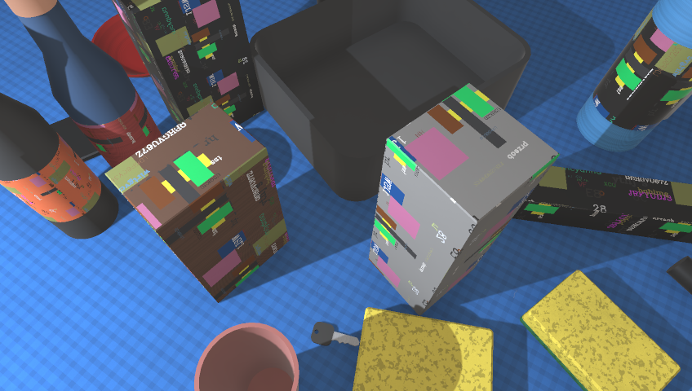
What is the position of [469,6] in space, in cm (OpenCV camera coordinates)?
(14.6, -22.4, 51.9)

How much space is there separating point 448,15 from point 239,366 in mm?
471

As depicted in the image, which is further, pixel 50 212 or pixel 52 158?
pixel 50 212

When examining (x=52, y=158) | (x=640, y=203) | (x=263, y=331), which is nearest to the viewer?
(x=263, y=331)

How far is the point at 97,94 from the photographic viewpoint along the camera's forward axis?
358 mm

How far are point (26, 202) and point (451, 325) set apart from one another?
1.278ft

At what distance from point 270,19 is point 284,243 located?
350 millimetres

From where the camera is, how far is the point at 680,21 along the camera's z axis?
377 millimetres

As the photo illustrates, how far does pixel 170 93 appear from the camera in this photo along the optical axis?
429 mm

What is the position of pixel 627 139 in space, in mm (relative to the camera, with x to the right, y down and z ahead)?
(316, -63, 493)

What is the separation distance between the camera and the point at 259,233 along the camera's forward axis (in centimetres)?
39.1

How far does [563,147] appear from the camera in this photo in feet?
1.69

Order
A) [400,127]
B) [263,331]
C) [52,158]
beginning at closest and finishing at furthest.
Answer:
[263,331] → [52,158] → [400,127]

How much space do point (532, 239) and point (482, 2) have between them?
0.38 meters

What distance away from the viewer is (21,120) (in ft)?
1.09

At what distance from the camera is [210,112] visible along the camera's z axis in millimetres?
326

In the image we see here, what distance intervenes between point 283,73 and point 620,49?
18.06 inches

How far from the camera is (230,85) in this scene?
47.2cm

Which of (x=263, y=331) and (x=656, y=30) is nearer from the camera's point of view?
(x=263, y=331)

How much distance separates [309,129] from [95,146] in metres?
0.20

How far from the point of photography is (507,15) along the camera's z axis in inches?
24.87

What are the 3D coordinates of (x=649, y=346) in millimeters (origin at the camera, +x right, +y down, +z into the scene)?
(263, 131, 380)
